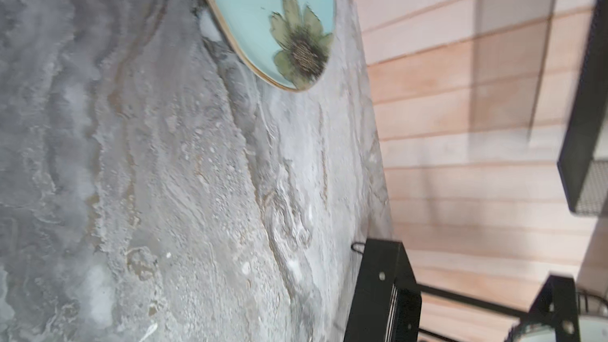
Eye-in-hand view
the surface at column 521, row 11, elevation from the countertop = 195 mm
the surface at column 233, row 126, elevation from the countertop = 0 mm
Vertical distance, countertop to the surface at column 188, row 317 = 0 mm
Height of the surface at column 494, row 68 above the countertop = 170 mm
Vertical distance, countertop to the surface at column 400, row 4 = 53 mm
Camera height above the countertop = 167 mm
